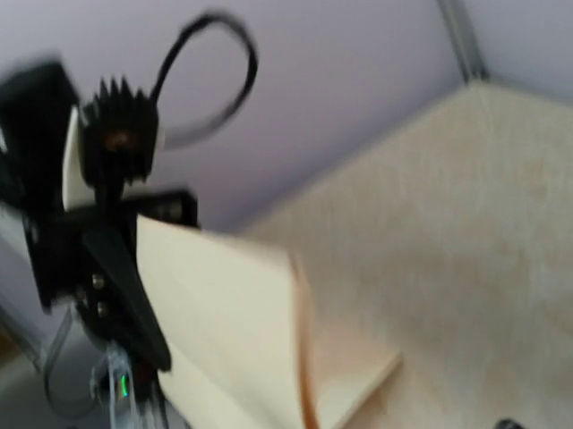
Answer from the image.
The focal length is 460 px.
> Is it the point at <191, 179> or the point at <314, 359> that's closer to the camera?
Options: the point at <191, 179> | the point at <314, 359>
the point at <314, 359>
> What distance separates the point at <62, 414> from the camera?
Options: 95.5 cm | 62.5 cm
62.5 cm
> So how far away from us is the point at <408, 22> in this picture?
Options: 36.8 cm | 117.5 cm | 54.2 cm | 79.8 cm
79.8 cm
